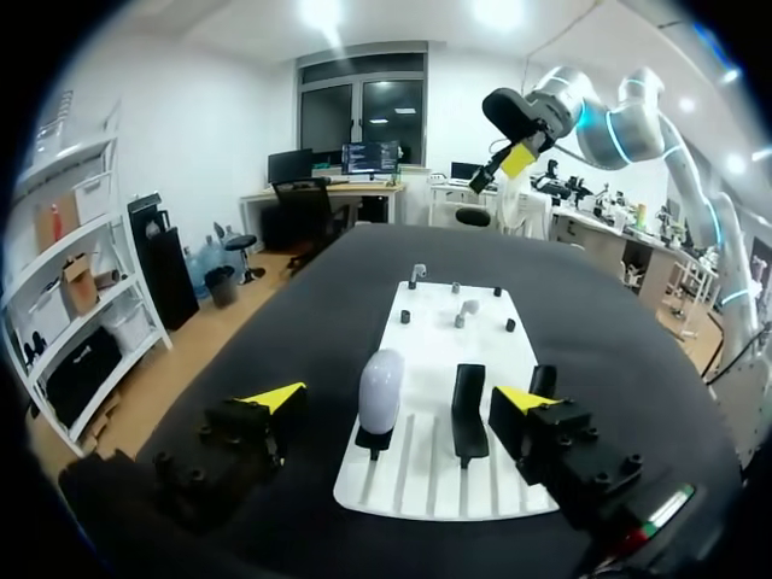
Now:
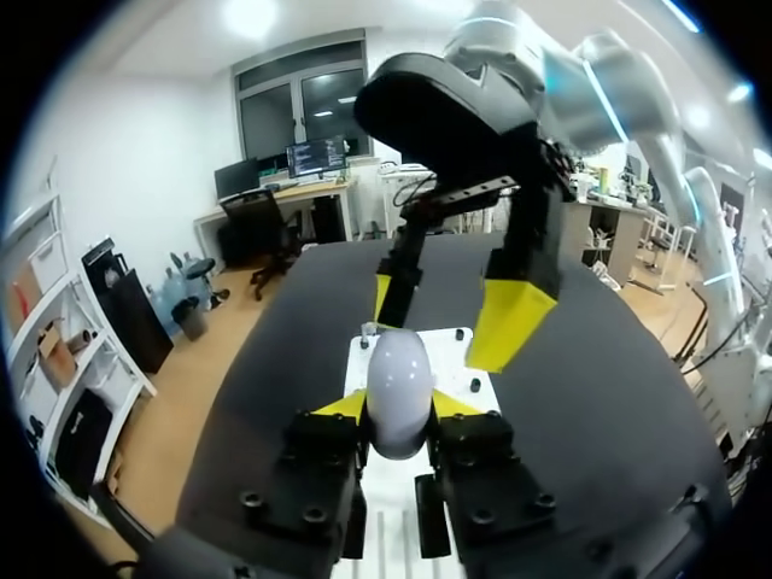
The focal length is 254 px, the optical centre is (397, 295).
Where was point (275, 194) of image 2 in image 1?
[327, 186]
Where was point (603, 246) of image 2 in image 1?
[633, 283]
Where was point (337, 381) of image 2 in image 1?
[382, 309]
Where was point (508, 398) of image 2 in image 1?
[539, 344]
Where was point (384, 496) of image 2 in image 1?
[418, 398]
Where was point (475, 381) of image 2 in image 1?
[510, 321]
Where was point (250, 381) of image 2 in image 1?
[294, 302]
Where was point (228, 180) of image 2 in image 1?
[281, 166]
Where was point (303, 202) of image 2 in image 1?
[352, 198]
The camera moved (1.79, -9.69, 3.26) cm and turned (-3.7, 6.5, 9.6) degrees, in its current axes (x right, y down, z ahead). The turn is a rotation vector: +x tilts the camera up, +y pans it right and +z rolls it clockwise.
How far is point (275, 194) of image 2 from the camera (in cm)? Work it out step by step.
In image 1: (327, 186)
Lens distortion: too large to triangulate
Estimated depth ≈ 192.8 cm
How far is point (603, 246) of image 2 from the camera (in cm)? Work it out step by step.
In image 1: (633, 283)
Lens distortion: too large to triangulate
Estimated depth ≈ 128.1 cm
